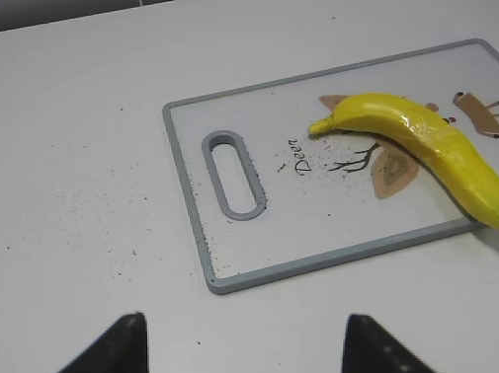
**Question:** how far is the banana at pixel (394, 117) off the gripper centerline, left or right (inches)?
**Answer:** 5.3 in right

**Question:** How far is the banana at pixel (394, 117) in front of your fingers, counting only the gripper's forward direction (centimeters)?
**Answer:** around 33.0 cm

